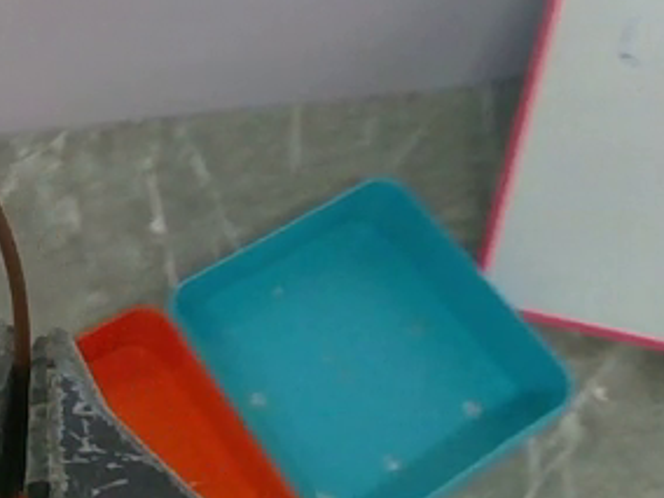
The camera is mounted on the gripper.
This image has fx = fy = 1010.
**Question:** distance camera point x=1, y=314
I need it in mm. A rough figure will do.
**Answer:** 636

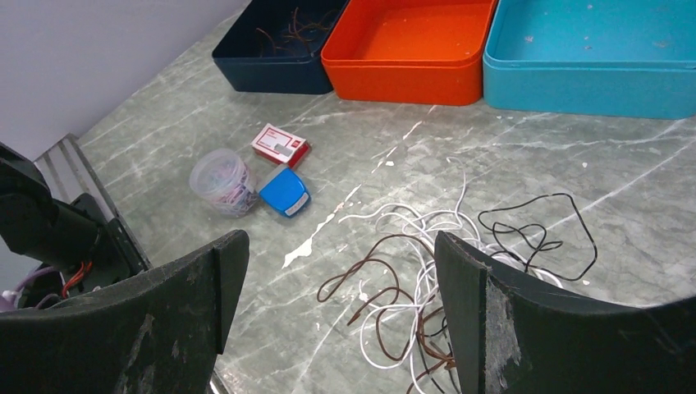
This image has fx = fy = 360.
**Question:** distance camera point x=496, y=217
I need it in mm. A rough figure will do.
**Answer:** 310

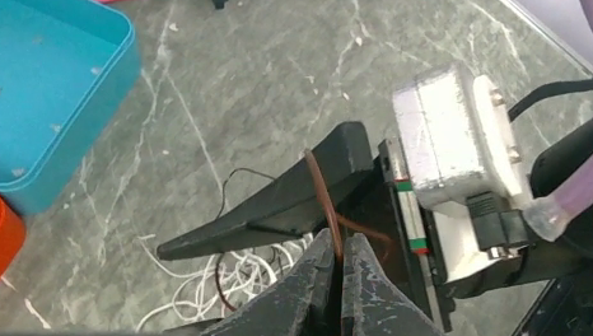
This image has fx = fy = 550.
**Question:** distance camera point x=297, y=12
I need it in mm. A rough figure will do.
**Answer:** 611

